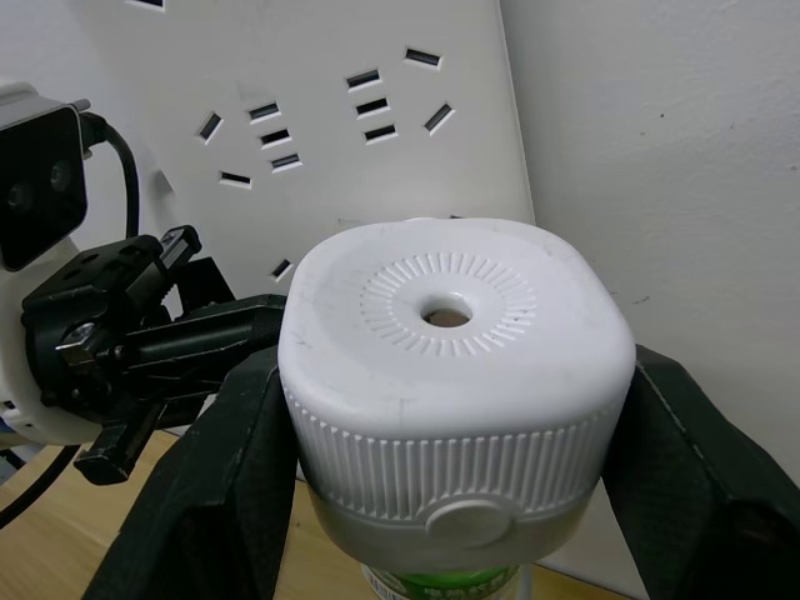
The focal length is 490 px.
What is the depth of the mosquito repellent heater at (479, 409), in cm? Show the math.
True size ≈ 4.9 cm
Edge pixels: (288, 409), (621, 409)
Apparent size = 621 − 288 = 333 px
Distance = focal length × true size ÷ apparent size = 490 × 4.9 ÷ 333 = 7.2 cm
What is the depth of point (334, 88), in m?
0.115
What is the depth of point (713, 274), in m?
0.147
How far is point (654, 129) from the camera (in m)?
0.130
